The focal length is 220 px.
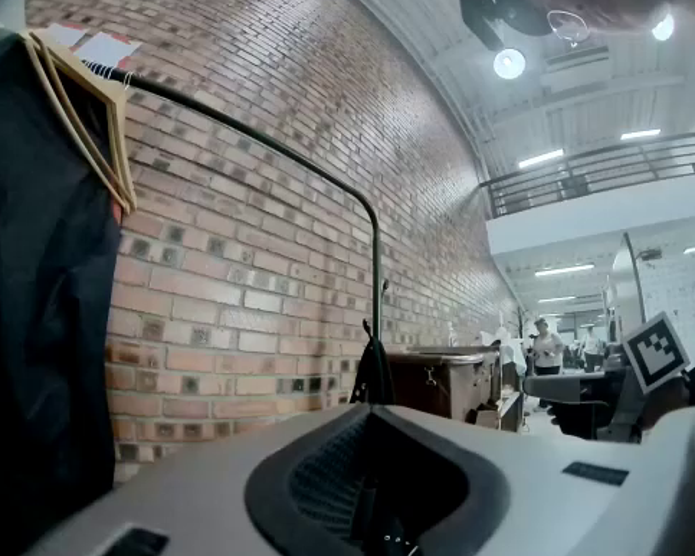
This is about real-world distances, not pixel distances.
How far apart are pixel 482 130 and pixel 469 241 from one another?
403.8 cm

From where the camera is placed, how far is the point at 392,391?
0.526m

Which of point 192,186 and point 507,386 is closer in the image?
point 192,186

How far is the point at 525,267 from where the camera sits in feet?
12.356

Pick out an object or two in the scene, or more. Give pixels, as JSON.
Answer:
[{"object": "wooden hanger", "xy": [87, 110]}]

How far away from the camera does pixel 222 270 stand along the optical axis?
22.66 inches

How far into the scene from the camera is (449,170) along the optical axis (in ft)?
7.621

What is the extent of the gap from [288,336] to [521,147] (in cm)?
620.4

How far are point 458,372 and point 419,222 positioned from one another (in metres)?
1.109

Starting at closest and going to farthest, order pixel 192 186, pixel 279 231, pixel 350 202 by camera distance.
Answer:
pixel 192 186, pixel 279 231, pixel 350 202

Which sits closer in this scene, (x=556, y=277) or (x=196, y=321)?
(x=196, y=321)

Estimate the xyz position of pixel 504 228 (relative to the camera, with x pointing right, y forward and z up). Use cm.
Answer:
(270.7, 321.9, 92.1)

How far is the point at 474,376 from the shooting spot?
1.962 feet

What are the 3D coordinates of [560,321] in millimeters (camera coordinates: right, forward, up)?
(6588, 4859, -1256)

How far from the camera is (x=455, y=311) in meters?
1.663

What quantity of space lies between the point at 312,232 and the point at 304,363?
47.1 centimetres

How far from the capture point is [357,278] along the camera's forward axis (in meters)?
0.931

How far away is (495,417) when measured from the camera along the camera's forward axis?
1.760 feet
